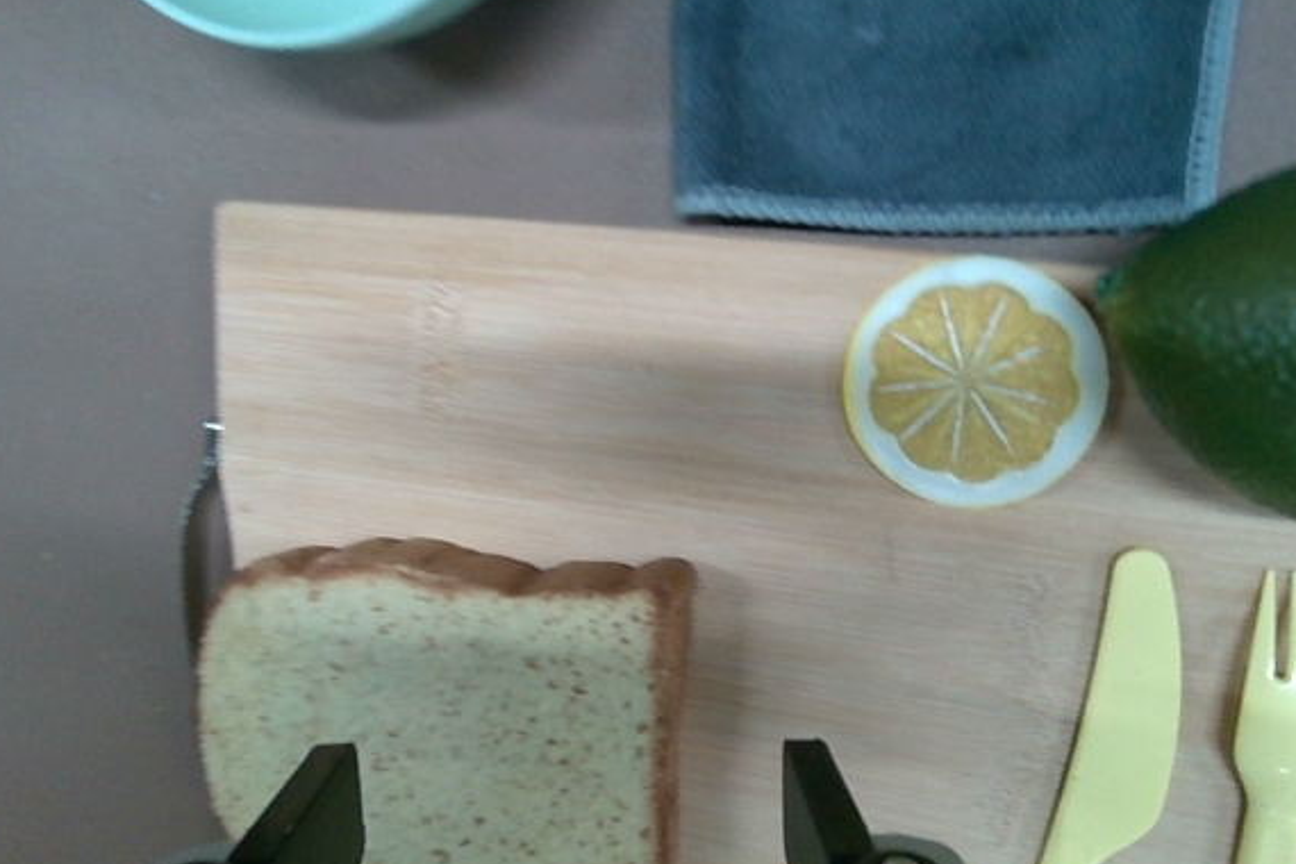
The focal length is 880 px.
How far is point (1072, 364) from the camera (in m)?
0.197
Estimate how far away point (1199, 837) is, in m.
0.213
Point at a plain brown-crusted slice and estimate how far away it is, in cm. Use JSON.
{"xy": [453, 749], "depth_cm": 24.0}
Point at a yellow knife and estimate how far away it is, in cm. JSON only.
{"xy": [1112, 717], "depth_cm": 21.2}
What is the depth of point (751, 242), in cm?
21.3
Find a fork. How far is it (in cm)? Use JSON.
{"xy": [1283, 740], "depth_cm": 19.9}
